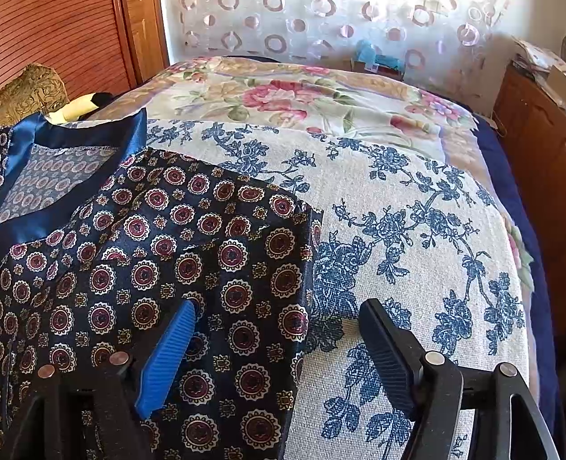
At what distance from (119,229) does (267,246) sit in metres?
0.089

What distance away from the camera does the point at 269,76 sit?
1.003 metres

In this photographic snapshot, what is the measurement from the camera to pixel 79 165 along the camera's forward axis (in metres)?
0.213

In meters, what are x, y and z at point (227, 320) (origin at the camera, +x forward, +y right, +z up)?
(0.125, -0.026, -0.042)

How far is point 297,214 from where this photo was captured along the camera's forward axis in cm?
15.6

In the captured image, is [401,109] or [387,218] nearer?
[387,218]

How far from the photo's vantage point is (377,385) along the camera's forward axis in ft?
0.348

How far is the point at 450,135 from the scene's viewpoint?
0.801 meters

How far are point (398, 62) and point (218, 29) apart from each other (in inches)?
49.36

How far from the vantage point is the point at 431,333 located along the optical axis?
0.121 meters

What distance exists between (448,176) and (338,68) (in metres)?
1.766

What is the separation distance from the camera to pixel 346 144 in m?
0.219

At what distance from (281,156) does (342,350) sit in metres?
0.143

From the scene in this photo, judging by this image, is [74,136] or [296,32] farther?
[296,32]

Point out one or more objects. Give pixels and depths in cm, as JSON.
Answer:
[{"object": "bed", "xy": [413, 240], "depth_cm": 15.8}]

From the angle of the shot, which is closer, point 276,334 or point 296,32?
point 276,334

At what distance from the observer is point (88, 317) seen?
0.116m

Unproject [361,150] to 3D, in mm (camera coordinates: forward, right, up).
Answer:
(214, 63, 64)
